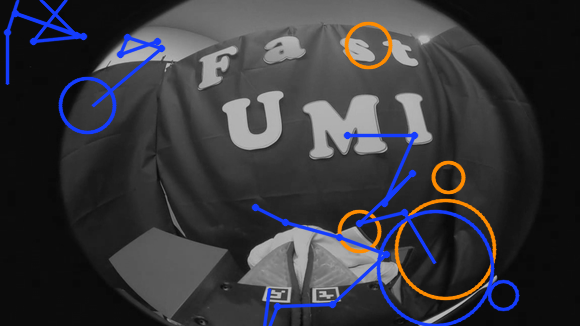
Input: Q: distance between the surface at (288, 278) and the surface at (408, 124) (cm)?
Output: 81.0
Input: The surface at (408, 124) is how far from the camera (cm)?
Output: 60.5
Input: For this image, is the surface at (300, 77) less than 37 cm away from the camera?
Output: no
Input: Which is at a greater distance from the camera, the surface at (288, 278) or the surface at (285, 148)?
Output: surface at (285, 148)
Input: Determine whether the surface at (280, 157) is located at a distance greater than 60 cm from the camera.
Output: yes
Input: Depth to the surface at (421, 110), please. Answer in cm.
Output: 57.2
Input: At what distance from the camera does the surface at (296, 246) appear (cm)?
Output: 11.7
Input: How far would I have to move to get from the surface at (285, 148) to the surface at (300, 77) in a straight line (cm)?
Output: 41.7
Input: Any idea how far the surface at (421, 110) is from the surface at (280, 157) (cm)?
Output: 74.5
